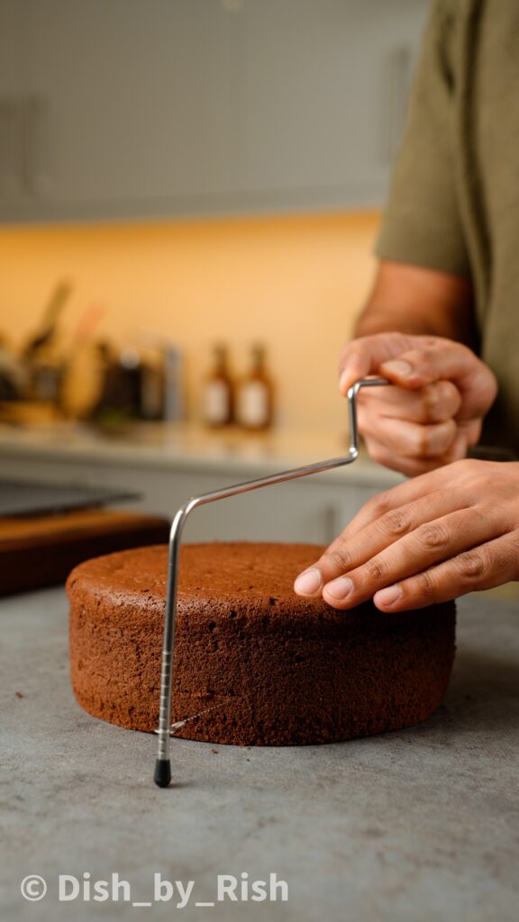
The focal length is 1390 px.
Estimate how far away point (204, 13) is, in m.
2.13
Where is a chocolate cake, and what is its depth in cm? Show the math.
Position in the image: (250, 648)
Endpoints: (70, 623), (447, 676)
Size in pixels = √((447 − 70)² + (676 − 623)²) = 381 px
Real size ≈ 21.3 cm
Depth = focal length × real size / size in pixels = 1390 × 21.3 / 381 = 77.7 cm
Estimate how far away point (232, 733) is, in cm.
76.5
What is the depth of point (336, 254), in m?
2.29
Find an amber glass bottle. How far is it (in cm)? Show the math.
Position in the image: (256, 394)
Endpoints: (253, 430), (259, 345)
Size in pixels = √((259 − 253)² + (430 − 345)²) = 85 px
Real size ≈ 14.2 cm
Depth = focal length × real size / size in pixels = 1390 × 14.2 / 85 = 232.2 cm
